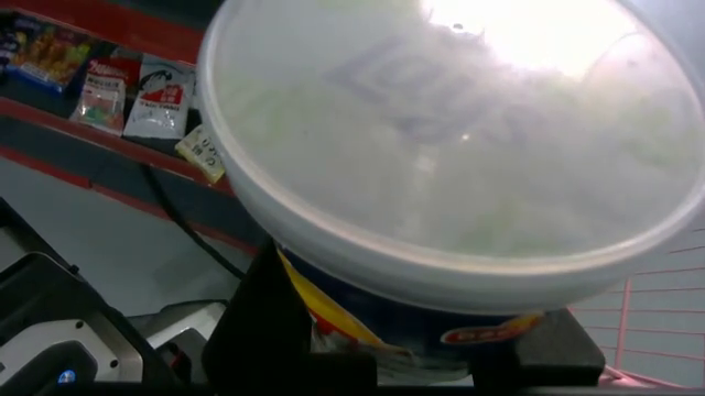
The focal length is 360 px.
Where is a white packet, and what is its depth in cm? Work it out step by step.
Position in the image: (160, 109)
Edges: (138, 95), (188, 108)
Size in the image = √((188 − 138)² + (108 − 95)²) = 52 px
Real size ≈ 11.4 cm
Depth = focal length × real size ÷ size in the image = 360 × 11.4 ÷ 52 = 78.9 cm
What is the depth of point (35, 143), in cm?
121.9
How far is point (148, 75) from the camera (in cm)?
78.2
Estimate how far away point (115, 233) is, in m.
1.18
